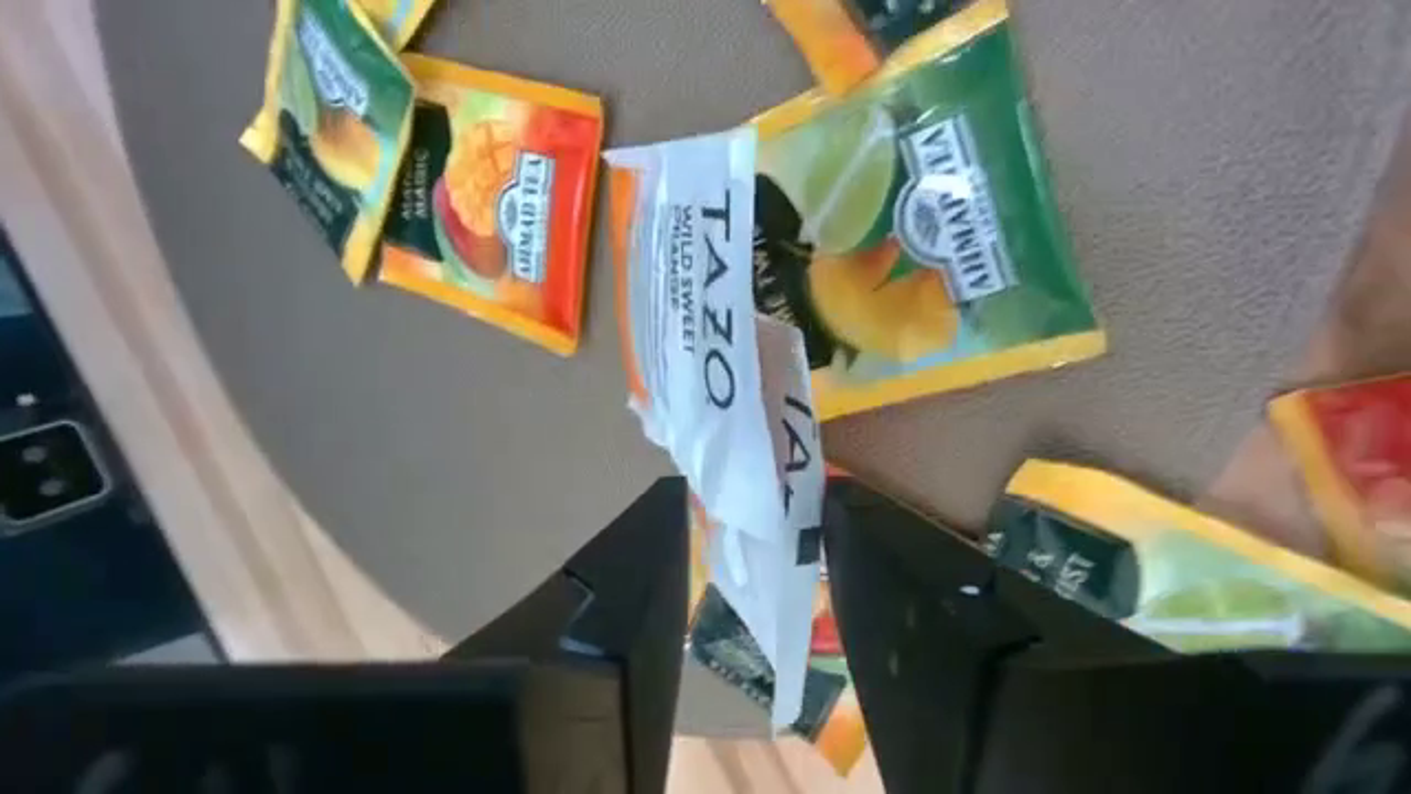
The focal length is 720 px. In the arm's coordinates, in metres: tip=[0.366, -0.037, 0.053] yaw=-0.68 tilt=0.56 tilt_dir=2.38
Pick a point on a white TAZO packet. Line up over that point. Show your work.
White TAZO packet: at (713, 360)
Where the gripper would land: (770, 517)
Gap right in the image: about -0.013 m
Gap up in the image: about 0.022 m
Image right, in the arm's axes = (cos(yaw), sin(yaw)) = (cos(-0.68), sin(-0.68)) = (0.778, -0.629)
Image up, in the arm's axes = (-sin(yaw), cos(yaw)) = (0.629, 0.778)
Move = gap right * image right + gap up * image up = -0.013 * (0.778, -0.629) + 0.022 * (0.629, 0.778) = (0.004, 0.025) m
Goal = tip + move = (0.366, -0.037) + (0.004, 0.025) = (0.370, -0.012) m
Length of the move = sqrt(0.004^2 + 0.025^2) = 0.025 m
Lined up to begin with (within 0.02 m)? 0.025 >= 0.02, so no
